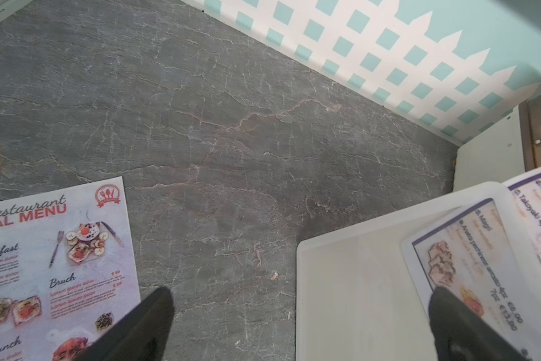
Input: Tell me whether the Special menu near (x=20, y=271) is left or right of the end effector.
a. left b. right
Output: a
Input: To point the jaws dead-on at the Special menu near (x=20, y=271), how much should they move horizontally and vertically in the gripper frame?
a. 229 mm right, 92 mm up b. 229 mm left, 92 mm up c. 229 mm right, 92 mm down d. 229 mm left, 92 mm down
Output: d
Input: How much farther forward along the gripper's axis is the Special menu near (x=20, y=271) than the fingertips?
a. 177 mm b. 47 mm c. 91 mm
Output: c
